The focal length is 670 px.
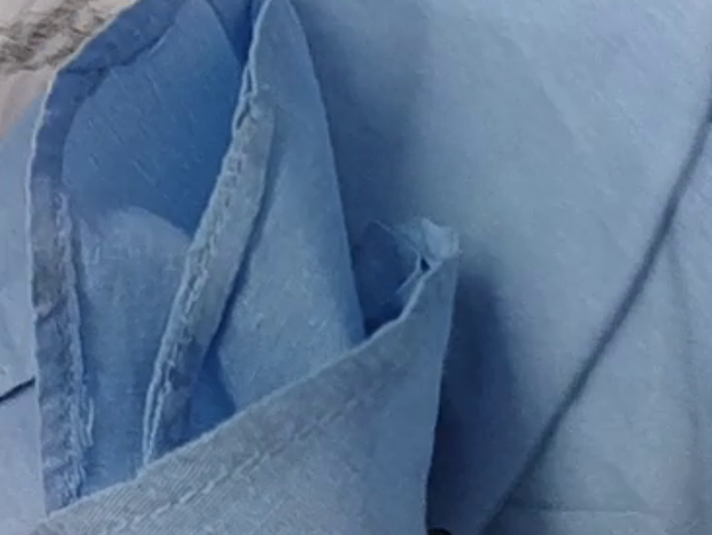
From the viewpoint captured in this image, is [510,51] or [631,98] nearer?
[631,98]

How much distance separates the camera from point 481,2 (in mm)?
160

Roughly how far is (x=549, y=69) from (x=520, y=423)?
0.079 m

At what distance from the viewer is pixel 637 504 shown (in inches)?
4.51

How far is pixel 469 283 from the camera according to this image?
137mm

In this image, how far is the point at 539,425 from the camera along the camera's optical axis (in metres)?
0.124

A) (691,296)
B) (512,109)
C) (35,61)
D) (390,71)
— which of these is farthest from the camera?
(35,61)

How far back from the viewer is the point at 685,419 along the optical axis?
115mm

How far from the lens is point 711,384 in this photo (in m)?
0.114

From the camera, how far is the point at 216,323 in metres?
0.109

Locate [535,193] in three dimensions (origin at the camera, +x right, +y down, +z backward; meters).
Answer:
(0.037, -0.015, -0.136)

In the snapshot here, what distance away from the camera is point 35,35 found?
32.6 cm

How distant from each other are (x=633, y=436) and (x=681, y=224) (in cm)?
4.3

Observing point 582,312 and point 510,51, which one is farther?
point 510,51

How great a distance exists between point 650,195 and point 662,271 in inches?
0.59

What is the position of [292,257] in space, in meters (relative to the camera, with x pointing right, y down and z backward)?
(-0.010, -0.002, -0.110)

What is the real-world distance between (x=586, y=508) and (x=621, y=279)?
0.148 ft

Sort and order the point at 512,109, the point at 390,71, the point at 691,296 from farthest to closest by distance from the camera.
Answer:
the point at 390,71
the point at 512,109
the point at 691,296

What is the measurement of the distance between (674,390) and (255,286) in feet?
0.262

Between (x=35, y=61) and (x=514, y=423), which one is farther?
(x=35, y=61)

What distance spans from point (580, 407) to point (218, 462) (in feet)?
0.246

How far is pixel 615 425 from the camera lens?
0.120m

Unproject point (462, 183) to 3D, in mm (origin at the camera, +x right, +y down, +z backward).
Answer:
(24, -19, -147)
